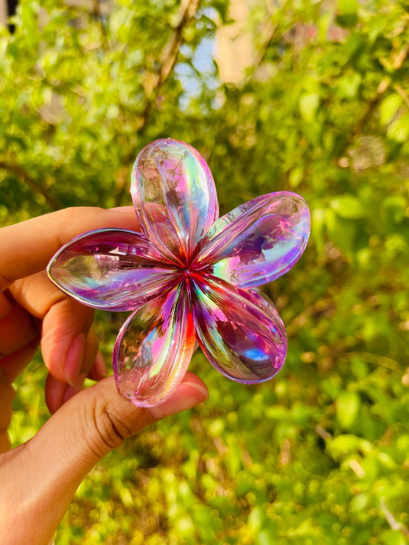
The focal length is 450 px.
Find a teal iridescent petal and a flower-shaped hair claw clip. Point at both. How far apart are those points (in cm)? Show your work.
Teal iridescent petal: at (257, 240), depth ≈ 13.6 cm
Flower-shaped hair claw clip: at (187, 276), depth ≈ 14.4 cm
Difference across the image ≈ 2.4 cm
Depth difference = 14.4 − 13.6 = 0.8 cm
Distance = √(difference across the image² + depth difference²) = √(2.4² + 0.8²) = 2.5 cm
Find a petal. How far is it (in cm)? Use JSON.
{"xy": [111, 269], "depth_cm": 13.4}
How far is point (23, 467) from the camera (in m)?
0.154
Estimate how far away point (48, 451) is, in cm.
15.7
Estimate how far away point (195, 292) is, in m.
0.146
